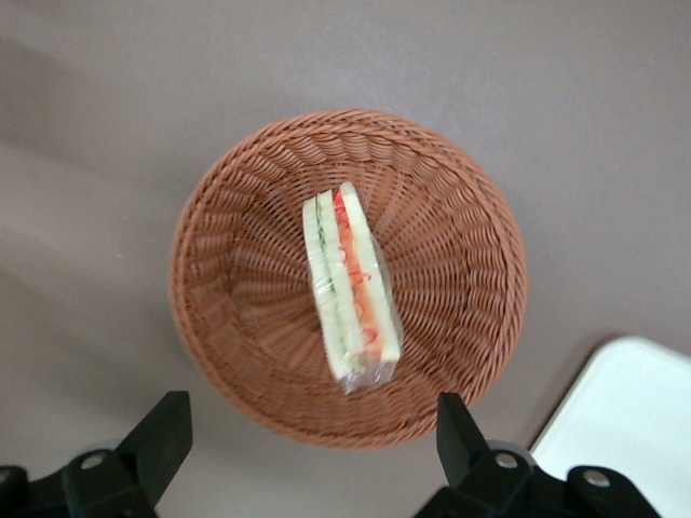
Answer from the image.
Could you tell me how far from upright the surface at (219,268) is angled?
34 deg

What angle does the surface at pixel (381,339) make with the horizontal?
35 deg

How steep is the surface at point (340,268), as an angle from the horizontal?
42 deg

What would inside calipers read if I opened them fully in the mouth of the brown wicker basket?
275 millimetres

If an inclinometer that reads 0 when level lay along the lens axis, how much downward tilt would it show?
76 deg

